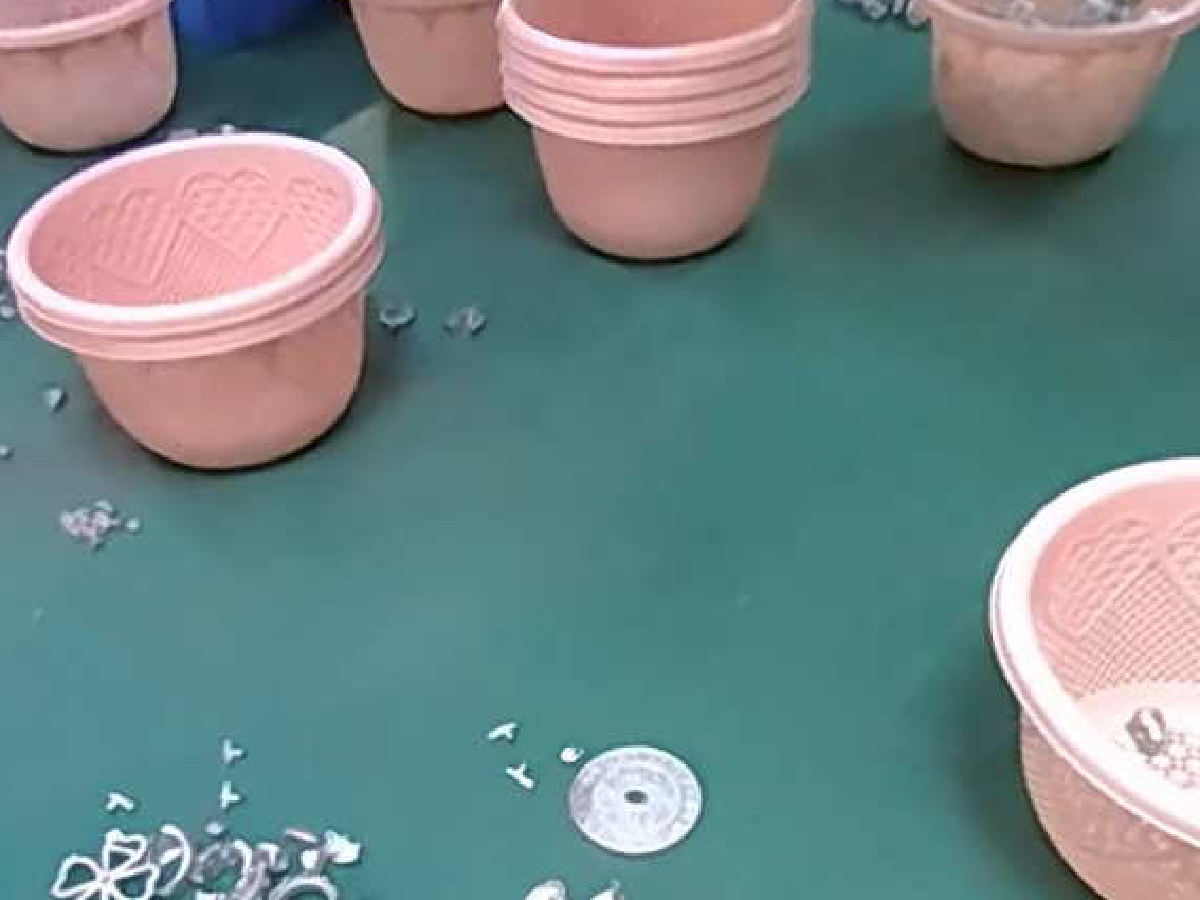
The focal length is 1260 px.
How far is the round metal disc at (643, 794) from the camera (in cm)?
42.6
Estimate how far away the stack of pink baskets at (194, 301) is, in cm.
57.1
